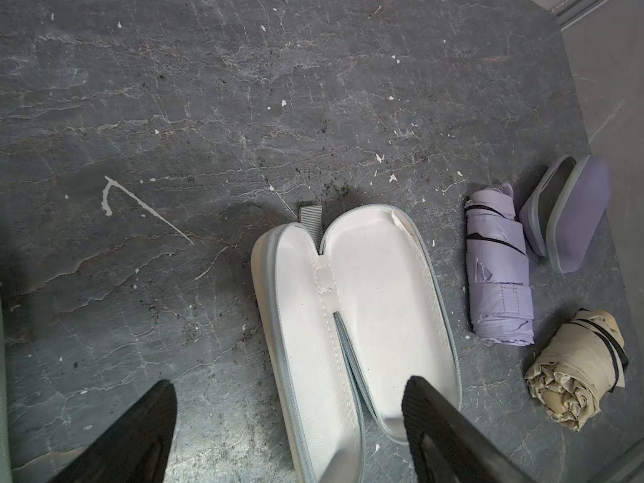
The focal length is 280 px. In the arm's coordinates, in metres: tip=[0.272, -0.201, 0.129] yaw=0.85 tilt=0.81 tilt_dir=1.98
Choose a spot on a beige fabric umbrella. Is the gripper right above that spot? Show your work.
Beige fabric umbrella: at (579, 367)
Where the gripper would land: (222, 354)
Error right in the picture ≈ 0.381 m
Error up in the picture ≈ -0.029 m
Picture right, in the arm's axes = (cos(yaw), sin(yaw)) = (cos(0.85), sin(0.85)) = (0.660, 0.751)
Picture up, in the arm's axes = (-sin(yaw), cos(yaw)) = (-0.751, 0.660)
Move = error right × picture right + error up × picture up = 0.381 × (0.660, 0.751) + (-0.029) × (-0.751, 0.660) = (0.273, 0.267) m
New position = tip + move = (0.272, -0.201) + (0.273, 0.267) = (0.545, 0.066) m
Distance to move = √(0.273² + 0.267²) = 0.382 m
Lined up (within 0.02 m)? 0.382 ≥ 0.02, so no
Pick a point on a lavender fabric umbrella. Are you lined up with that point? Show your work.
Lavender fabric umbrella: at (501, 301)
Where the gripper would land: (222, 354)
Error right in the picture ≈ 0.270 m
Error up in the picture ≈ 0.037 m
Picture right, in the arm's axes = (cos(yaw), sin(yaw)) = (cos(0.85), sin(0.85)) = (0.660, 0.751)
Picture up, in the arm's axes = (-sin(yaw), cos(yaw)) = (-0.751, 0.660)
Move = error right × picture right + error up × picture up = 0.270 × (0.660, 0.751) + 0.037 × (-0.751, 0.660) = (0.150, 0.227) m
New position = tip + move = (0.272, -0.201) + (0.150, 0.227) = (0.422, 0.026) m
Distance to move = √(0.150² + 0.227²) = 0.272 m
Lined up (within 0.02 m)? 0.272 ≥ 0.02, so no
